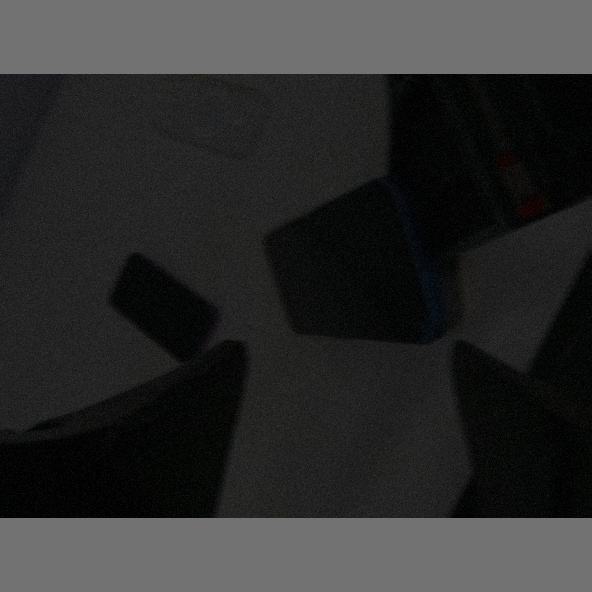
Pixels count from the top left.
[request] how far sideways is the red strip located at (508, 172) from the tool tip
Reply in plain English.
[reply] For the red strip located at (508, 172): 1.7 inches to the right.
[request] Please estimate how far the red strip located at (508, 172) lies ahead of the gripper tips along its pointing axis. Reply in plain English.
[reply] I'd say 0.5 inches.
